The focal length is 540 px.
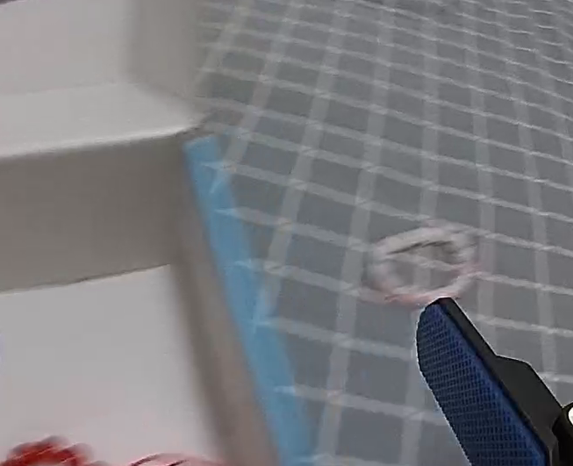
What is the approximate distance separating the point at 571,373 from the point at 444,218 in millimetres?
151

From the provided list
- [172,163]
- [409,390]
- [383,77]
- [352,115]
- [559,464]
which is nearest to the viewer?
[559,464]

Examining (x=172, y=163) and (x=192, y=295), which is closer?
(x=172, y=163)

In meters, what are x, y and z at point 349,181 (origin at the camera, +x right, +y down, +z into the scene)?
(0.047, -0.038, 0.400)

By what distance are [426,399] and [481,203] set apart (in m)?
0.17

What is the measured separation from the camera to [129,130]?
0.739 feet

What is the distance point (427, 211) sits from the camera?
1.305 ft

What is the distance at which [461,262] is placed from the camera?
37.3cm

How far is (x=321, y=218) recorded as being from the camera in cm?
37.3

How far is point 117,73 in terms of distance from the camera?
420 mm

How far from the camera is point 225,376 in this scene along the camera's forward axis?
25.1 centimetres

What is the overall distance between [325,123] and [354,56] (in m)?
0.11

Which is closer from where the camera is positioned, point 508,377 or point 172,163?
point 508,377

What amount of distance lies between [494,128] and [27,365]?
43.0cm

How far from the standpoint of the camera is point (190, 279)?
12.28 inches

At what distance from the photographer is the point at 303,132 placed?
0.42m

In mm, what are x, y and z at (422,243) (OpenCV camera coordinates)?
(97, 9, 377)

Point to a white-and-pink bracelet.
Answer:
[425, 265]
